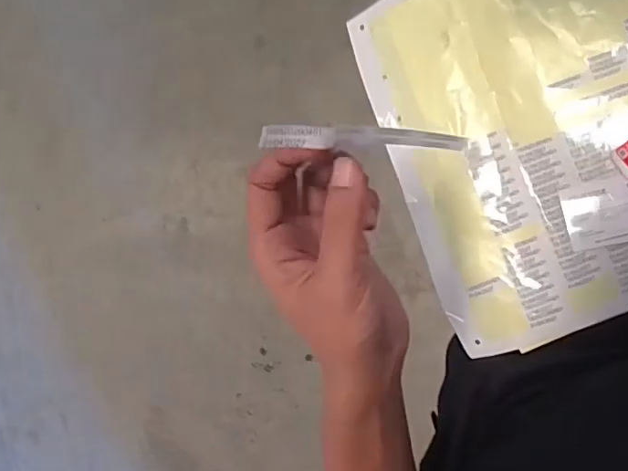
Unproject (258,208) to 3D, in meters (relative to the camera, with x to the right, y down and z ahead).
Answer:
(-0.029, -0.014, 0.287)

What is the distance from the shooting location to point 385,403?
0.31 meters

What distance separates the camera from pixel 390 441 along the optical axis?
12.93 inches

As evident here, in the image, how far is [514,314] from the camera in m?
0.43

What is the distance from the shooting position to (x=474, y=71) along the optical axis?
0.42 metres

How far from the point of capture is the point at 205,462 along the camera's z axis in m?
1.65

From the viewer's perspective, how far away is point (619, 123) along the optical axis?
0.38m

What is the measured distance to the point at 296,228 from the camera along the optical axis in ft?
0.96

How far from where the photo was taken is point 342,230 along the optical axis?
25.9 centimetres

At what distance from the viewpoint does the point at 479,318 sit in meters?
0.44

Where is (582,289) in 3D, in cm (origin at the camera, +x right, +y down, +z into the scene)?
(20.7, 4.2, 39.9)

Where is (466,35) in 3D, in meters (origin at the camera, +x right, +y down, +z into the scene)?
(0.115, -0.164, 0.424)
